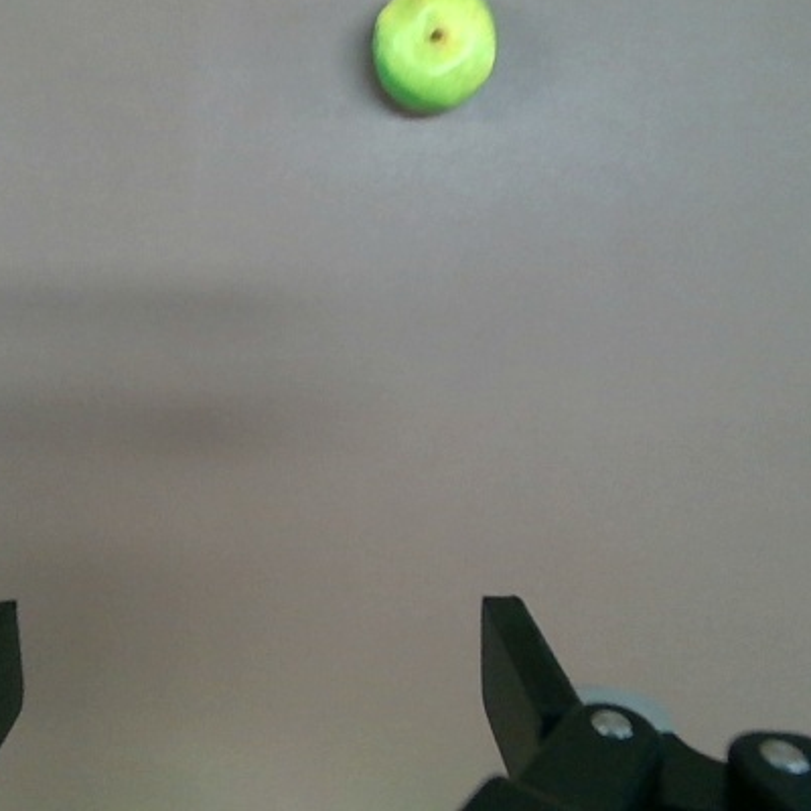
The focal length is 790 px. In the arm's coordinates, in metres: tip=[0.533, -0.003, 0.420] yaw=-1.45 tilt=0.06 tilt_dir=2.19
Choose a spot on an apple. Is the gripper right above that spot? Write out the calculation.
Apple: pixel (434, 31)
Going straight down, the gripper lands at: (312, 326)
Error right in the image ≈ 0.080 m
Error up in the image ≈ 0.194 m
Image right, in the arm's axes = (cos(yaw), sin(yaw)) = (cos(-1.45), sin(-1.45)) = (0.121, -0.993)
Image up, in the arm's axes = (-sin(yaw), cos(yaw)) = (0.993, 0.121)
Move = error right × image right + error up × image up = 0.080 × (0.121, -0.993) + 0.194 × (0.993, 0.121) = (0.202, -0.056) m
Goal = tip + move = (0.533, -0.003) + (0.202, -0.056) = (0.735, -0.059) m
Length of the move = √(0.202² + (-0.056)²) = 0.210 m
Lined up (within 0.02 m)? 0.210 ≥ 0.02, so no
